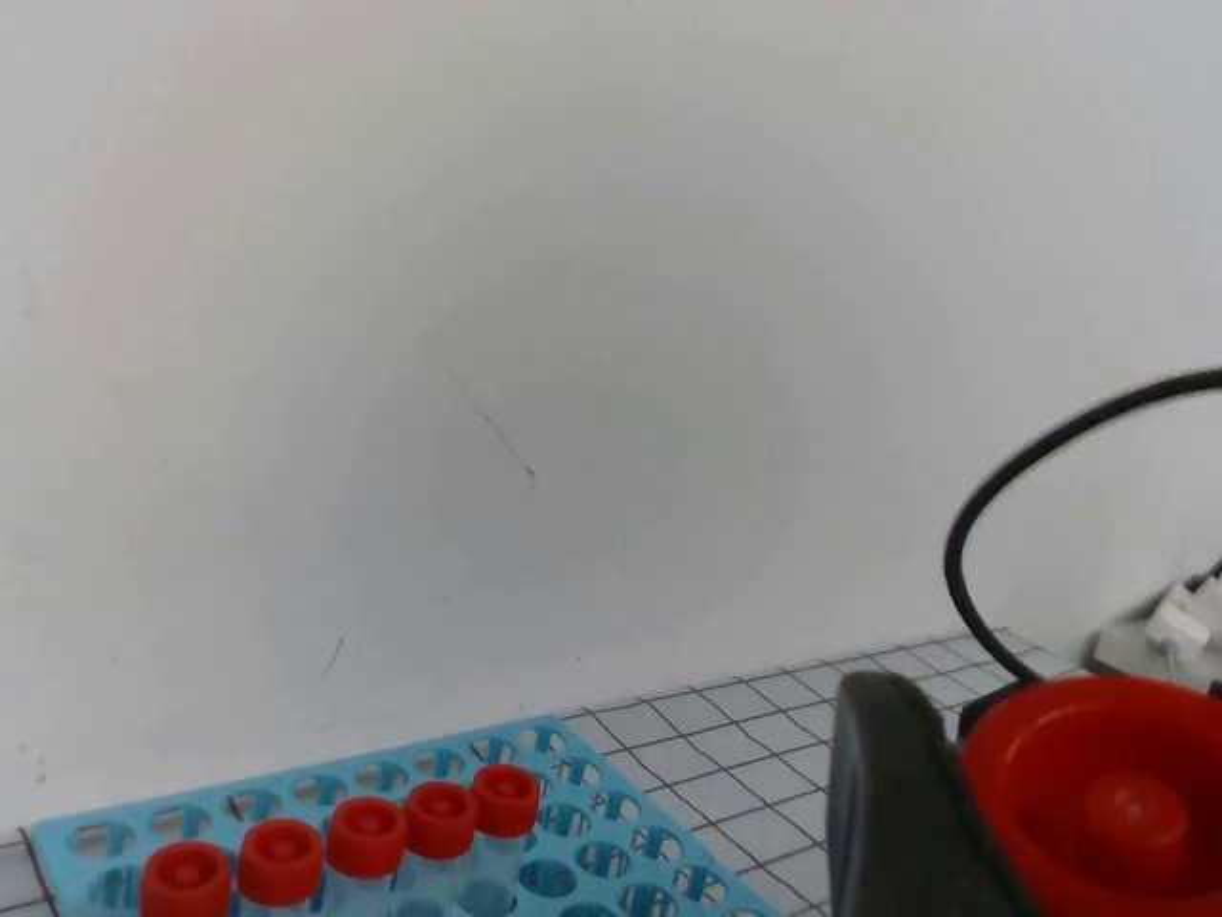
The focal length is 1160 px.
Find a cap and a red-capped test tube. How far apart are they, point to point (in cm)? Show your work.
Cap: at (367, 835), depth ≈ 44.2 cm
Red-capped test tube: at (281, 849), depth ≈ 42.8 cm
Gap across the image ≈ 2.8 cm
Depth gap = 44.2 - 42.8 = 1.4 cm
Total distance = sqrt(gap across the image^2 + depth gap^2) = sqrt(2.8^2 + 1.4^2) = 3.1 cm
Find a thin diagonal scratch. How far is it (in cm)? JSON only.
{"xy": [455, 381], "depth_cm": 61.3}
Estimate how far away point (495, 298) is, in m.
0.61
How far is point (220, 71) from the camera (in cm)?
48.7
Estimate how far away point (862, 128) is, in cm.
71.7
